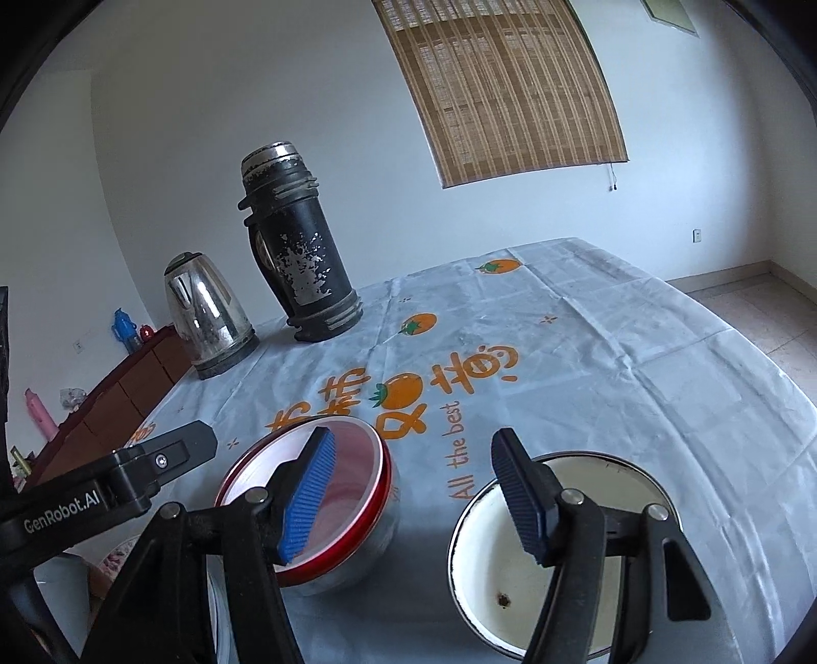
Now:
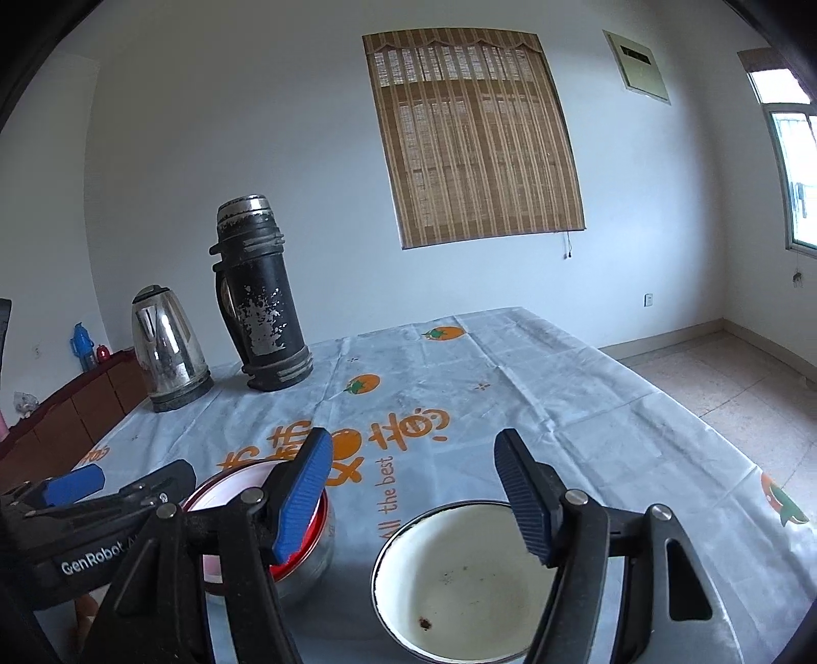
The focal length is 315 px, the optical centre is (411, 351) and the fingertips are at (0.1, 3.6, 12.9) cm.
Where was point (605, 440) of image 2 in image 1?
[685, 380]
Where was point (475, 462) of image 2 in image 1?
[551, 405]
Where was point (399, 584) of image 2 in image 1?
[476, 556]
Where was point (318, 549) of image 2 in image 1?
[384, 518]
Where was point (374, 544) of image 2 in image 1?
[443, 506]
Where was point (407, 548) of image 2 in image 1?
[485, 514]
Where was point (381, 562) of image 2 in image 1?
[459, 533]
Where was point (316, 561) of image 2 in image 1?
[382, 531]
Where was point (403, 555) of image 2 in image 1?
[481, 523]
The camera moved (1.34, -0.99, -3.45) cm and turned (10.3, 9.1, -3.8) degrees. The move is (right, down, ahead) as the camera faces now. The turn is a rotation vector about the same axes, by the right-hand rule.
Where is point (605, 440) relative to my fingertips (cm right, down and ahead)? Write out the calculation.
Same point in image 1: (685, 380)
Lens distortion: too large to triangulate
Depth by eye ≈ 25.8 cm
Right of the camera ≈ 19.2 cm
Down from the camera ≈ 8.8 cm
From the fingertips = (right, down, depth) − fingertips = (19.2, 8.8, 25.8) − (0.1, 3.6, 12.9) = (19.1, 5.2, 12.9) cm
If I closed now, would that point be between the fingertips? no
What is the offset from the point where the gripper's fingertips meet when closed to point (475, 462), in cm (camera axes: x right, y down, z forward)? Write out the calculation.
Same point in image 1: (551, 405)
Lens distortion: too large to triangulate
Depth by eye ≈ 27.8 cm
Right of the camera ≈ 6.0 cm
Down from the camera ≈ 10.4 cm
From the fingertips = (right, down, depth) − fingertips = (6.0, 10.4, 27.8) − (0.1, 3.6, 12.9) = (5.9, 6.8, 14.9) cm
If I closed now, would that point be between the fingertips? no
